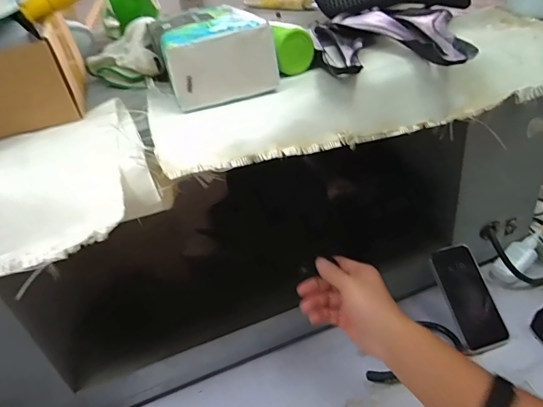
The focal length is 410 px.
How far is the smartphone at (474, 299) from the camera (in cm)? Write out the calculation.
Edges: (446, 247), (491, 348)
Physical size across the view ≈ 17.8 cm
Size in pixels = √((491 - 446)² + (348 - 247)²) = 111 px
Depth = focal length × physical size / size in pixels = 410 × 17.8 / 111 = 65.7 cm
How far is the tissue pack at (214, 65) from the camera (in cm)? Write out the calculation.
Edges: (165, 68), (274, 40)
Physical size across the view ≈ 11.6 cm
Size in pixels = √((274 - 165)² + (68 - 40)²) = 113 px
Depth = focal length × physical size / size in pixels = 410 × 11.6 / 113 = 42.1 cm
